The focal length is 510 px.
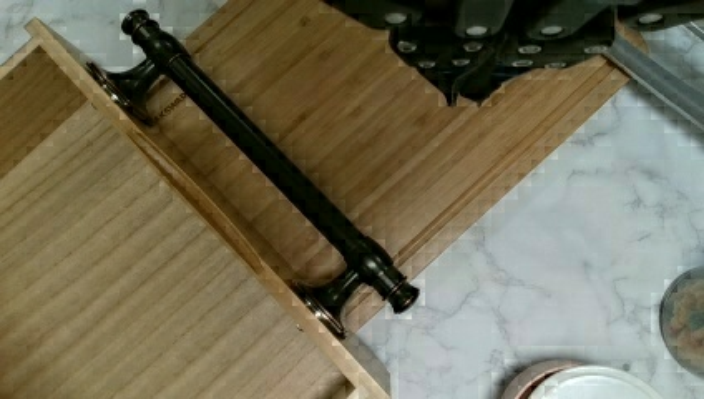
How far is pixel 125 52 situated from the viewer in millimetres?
476

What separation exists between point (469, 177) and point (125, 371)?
0.333m

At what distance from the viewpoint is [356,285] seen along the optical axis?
0.369 meters

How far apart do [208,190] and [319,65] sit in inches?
6.05

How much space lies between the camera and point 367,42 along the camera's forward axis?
460 millimetres

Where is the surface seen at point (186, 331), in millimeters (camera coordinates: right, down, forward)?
(-146, 116, 433)

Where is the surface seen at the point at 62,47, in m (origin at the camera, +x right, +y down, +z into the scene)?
(-0.211, -0.104, 0.364)

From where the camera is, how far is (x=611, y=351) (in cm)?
42.4

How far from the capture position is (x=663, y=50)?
0.451m

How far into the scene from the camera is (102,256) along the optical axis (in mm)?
444

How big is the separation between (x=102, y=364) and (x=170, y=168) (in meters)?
0.191

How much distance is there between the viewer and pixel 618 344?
0.424 m

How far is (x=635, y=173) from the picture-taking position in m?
0.443

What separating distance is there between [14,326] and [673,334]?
0.547m

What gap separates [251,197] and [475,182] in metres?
0.194

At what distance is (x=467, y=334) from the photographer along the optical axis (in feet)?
1.419

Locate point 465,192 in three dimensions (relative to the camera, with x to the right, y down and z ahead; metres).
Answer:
(0.090, -0.002, 0.436)

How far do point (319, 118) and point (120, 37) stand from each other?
20.5 centimetres
